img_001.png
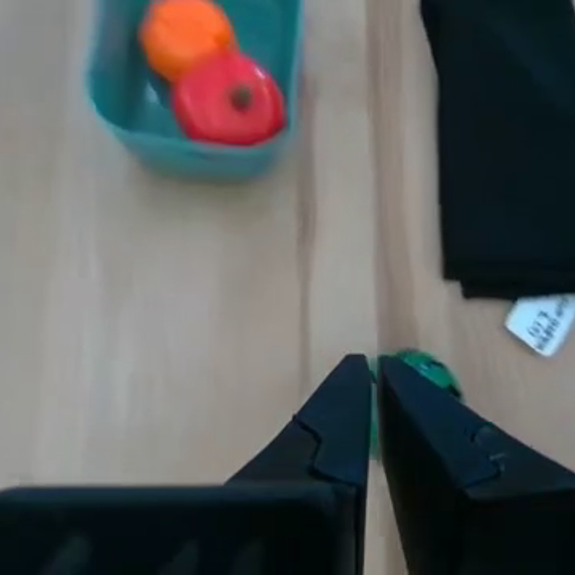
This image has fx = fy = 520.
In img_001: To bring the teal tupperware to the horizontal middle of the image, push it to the right.
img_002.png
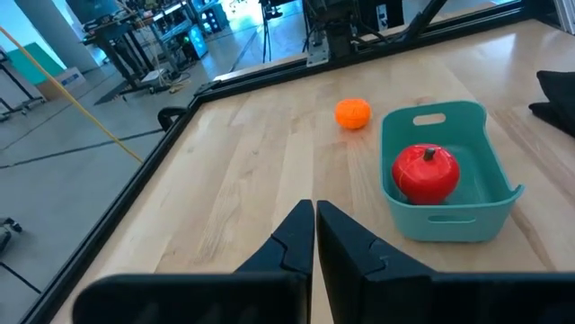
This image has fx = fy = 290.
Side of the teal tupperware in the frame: right.
